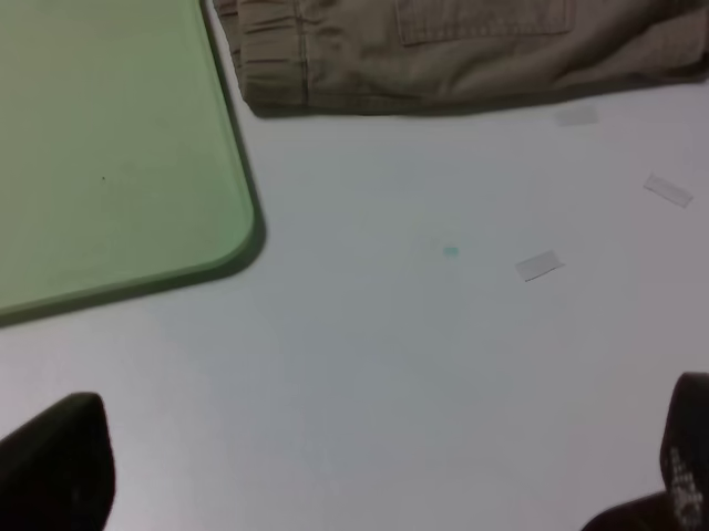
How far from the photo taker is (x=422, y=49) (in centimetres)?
44.8

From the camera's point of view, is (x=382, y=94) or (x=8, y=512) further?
(x=382, y=94)

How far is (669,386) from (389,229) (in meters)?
0.181

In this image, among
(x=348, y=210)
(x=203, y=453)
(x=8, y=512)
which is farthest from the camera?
(x=348, y=210)

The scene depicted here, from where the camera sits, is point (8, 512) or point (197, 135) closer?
point (8, 512)

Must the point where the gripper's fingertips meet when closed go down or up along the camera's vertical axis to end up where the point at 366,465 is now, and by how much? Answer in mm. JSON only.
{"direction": "down", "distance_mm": 69}

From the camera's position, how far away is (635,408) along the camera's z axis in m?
0.364

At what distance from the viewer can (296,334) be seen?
37.7cm

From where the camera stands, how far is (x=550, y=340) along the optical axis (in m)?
0.383

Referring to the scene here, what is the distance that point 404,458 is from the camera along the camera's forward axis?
346 mm

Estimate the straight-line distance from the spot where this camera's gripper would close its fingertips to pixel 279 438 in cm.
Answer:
23.5

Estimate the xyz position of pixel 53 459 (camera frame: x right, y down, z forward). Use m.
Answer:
(-0.047, 0.029, 0.105)

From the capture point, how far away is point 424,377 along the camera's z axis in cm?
36.8

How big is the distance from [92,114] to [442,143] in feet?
0.754

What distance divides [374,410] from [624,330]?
0.499 ft

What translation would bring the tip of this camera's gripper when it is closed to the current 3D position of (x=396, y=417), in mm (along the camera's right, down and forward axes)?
(15, 48, 232)

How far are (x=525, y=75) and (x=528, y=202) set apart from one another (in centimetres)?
9.2

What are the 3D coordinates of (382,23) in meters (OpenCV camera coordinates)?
(0.015, -0.163, 0.445)

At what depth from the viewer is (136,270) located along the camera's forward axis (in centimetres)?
38.4

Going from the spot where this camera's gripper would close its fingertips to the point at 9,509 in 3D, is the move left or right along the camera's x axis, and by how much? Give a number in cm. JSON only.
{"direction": "left", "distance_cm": 5.2}

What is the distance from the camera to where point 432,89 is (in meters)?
0.444

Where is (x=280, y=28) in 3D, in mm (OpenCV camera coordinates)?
(-51, -156, 434)

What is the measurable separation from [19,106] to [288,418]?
0.274 m

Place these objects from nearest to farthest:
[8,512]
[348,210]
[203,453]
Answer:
[8,512] → [203,453] → [348,210]

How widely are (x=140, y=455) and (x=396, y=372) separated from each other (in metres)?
0.138

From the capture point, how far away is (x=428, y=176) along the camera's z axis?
0.436 m
